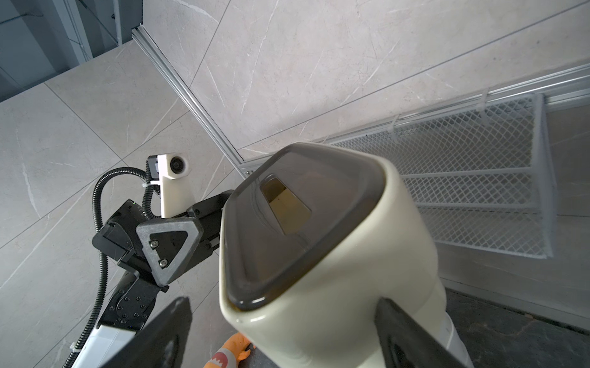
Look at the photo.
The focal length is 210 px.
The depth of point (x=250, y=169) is 0.792 metres.
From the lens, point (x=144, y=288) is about 0.266 metres away.
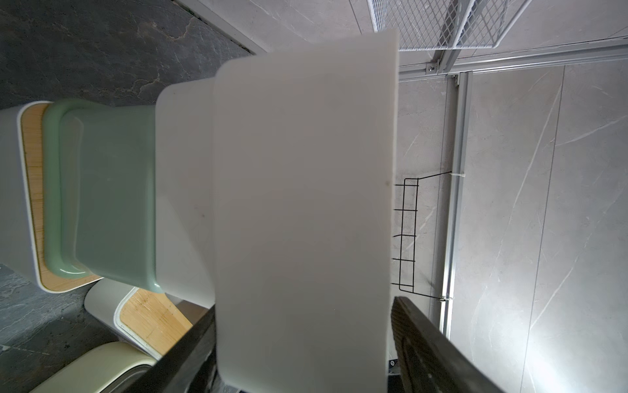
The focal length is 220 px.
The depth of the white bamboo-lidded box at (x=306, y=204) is 0.071 metres.
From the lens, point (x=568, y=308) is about 0.592 metres away.
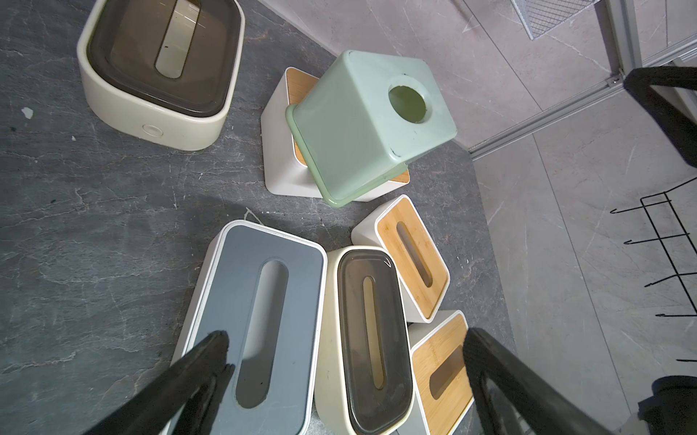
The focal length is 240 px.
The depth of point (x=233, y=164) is 0.323 metres.
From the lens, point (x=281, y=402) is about 0.226 metres away.
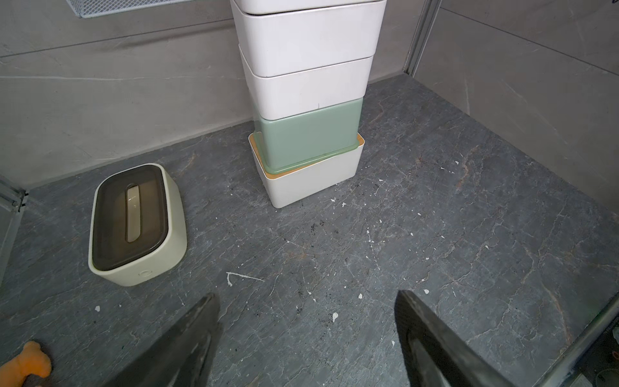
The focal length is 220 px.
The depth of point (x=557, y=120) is 0.530 metres.
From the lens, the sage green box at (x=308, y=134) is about 0.357 metres away.
